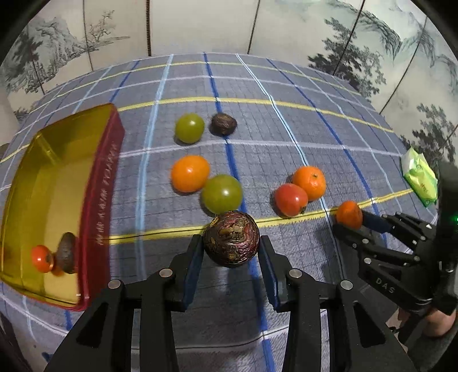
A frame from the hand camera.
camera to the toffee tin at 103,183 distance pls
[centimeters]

About 14.1 cm.

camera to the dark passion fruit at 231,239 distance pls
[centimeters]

About 10.7 cm.

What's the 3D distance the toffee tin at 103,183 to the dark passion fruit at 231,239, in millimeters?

About 136 mm.

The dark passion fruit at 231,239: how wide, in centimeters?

About 3.9 cm.

